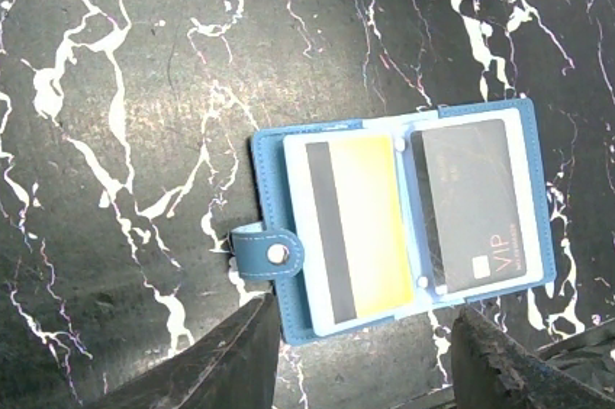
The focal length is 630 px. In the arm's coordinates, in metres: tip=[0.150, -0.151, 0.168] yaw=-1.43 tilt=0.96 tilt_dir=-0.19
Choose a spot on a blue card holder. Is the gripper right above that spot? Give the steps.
Blue card holder: at (267, 248)
Spot straight below the gripper: (223, 282)
Offset right in the image ~ 0.013 m
Offset up in the image ~ 0.015 m
Image right, in the arm's axes = (cos(yaw), sin(yaw)) = (cos(-1.43), sin(-1.43)) = (0.140, -0.990)
Image up, in the arm's axes = (-sin(yaw), cos(yaw)) = (0.990, 0.140)
Move = offset right * image right + offset up * image up = 0.013 * (0.140, -0.990) + 0.015 * (0.990, 0.140) = (0.017, -0.011) m
Target = tip + move = (0.150, -0.151) + (0.017, -0.011) = (0.167, -0.162) m
Distance to move = sqrt(0.017**2 + (-0.011)**2) = 0.02025 m
Lined up (within 0.02 m)? 0.02025 >= 0.02, so no
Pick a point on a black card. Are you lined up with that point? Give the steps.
Black card: at (464, 167)
Spot straight below the gripper: (223, 282)
Offset right in the image ~ 0.121 m
Offset up in the image ~ 0.058 m
Image right, in the arm's axes = (cos(yaw), sin(yaw)) = (cos(-1.43), sin(-1.43)) = (0.140, -0.990)
Image up, in the arm's axes = (-sin(yaw), cos(yaw)) = (0.990, 0.140)
Move = offset right * image right + offset up * image up = 0.121 * (0.140, -0.990) + 0.058 * (0.990, 0.140) = (0.074, -0.112) m
Target = tip + move = (0.150, -0.151) + (0.074, -0.112) = (0.224, -0.263) m
Distance to move = sqrt(0.074**2 + (-0.112)**2) = 0.134 m
Lined up (within 0.02 m)? 0.134 >= 0.02, so no
